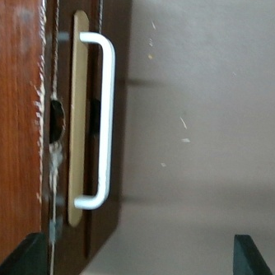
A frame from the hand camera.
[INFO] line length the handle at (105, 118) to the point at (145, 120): 162 millimetres
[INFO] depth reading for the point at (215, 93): 423 millimetres
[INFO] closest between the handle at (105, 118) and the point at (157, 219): the handle at (105, 118)
